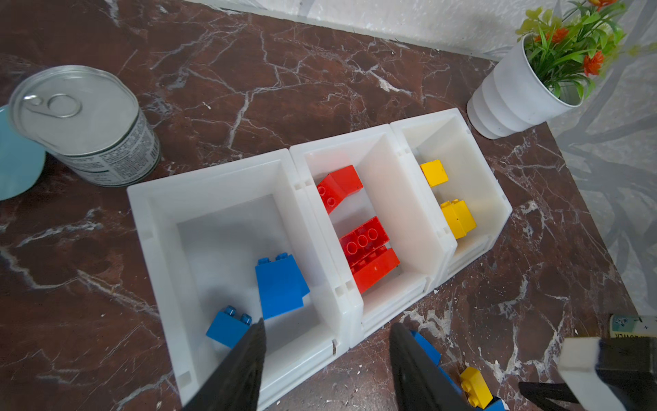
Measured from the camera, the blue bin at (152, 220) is 15.9 cm away.
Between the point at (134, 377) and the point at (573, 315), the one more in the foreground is the point at (134, 377).
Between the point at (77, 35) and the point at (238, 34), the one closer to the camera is the point at (77, 35).
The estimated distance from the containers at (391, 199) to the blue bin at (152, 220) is 22.9 cm.
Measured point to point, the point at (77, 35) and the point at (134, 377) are 33.5 cm apart.
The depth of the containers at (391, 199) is 27.6 cm.
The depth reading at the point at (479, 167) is 29.6 cm.
